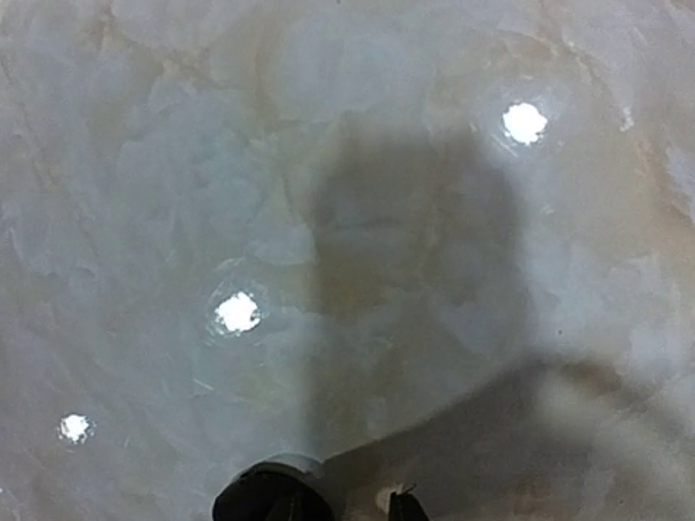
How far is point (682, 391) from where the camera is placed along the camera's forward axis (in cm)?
7.9

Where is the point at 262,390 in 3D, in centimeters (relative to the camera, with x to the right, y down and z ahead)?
(-1.7, 2.7, 9.9)

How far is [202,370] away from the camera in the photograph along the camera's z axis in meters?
0.10

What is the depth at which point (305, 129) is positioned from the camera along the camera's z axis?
9.0 centimetres

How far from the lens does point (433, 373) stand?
0.296 feet

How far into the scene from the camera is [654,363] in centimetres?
8.0

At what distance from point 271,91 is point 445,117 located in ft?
0.11

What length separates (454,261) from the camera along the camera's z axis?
87 mm

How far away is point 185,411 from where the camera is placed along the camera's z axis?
0.10m

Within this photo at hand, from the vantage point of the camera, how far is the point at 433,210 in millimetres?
86

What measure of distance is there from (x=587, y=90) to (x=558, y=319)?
0.04 metres

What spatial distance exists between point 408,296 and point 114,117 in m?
0.07

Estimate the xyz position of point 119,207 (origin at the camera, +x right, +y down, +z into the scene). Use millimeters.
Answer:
(-50, -12, 102)

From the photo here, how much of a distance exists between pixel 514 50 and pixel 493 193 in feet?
0.09

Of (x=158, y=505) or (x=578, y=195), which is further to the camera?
(x=158, y=505)

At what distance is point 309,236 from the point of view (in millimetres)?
92

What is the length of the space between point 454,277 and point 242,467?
6.3cm

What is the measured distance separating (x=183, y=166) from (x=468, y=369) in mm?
69

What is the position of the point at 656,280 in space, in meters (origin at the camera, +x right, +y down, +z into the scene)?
(0.056, 0.004, 0.078)

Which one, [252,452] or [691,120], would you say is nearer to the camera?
[691,120]
